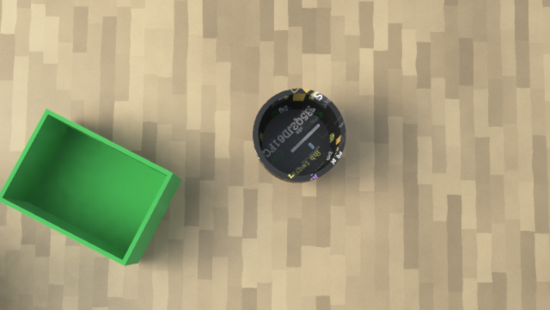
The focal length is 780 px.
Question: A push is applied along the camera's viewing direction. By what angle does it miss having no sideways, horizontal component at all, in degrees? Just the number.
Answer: 6

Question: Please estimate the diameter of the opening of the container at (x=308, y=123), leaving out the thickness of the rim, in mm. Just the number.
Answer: 42

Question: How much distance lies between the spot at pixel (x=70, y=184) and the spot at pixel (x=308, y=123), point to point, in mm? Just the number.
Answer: 134

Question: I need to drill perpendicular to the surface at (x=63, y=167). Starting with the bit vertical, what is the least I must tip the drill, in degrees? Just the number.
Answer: 0

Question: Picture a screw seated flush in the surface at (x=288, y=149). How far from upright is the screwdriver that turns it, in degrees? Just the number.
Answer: 0

